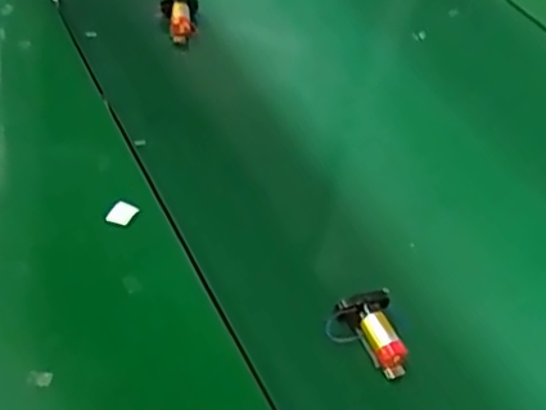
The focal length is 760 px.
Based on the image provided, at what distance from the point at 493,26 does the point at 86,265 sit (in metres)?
0.428

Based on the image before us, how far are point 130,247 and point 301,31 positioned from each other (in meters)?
0.292

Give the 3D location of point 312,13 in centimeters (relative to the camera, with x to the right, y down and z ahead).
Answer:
(3.5, -17.3, 69.8)

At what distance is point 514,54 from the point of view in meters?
0.660

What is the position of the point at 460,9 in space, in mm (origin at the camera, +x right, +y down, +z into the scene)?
(172, -180, 726)

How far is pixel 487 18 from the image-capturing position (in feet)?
2.292

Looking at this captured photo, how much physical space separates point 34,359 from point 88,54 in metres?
0.311

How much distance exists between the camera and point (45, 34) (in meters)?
0.645

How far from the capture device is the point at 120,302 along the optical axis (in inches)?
17.67

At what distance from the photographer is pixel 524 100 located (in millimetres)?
646

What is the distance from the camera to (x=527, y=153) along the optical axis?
24.98 inches

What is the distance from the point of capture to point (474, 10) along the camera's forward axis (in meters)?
0.718

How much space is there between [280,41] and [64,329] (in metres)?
0.345

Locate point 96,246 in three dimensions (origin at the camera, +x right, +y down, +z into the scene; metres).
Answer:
(-0.111, 0.026, 0.468)

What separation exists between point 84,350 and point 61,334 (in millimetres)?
16

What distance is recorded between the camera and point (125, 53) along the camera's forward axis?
0.650 metres

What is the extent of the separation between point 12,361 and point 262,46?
1.187 ft

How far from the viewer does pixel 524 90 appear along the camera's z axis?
2.124 ft
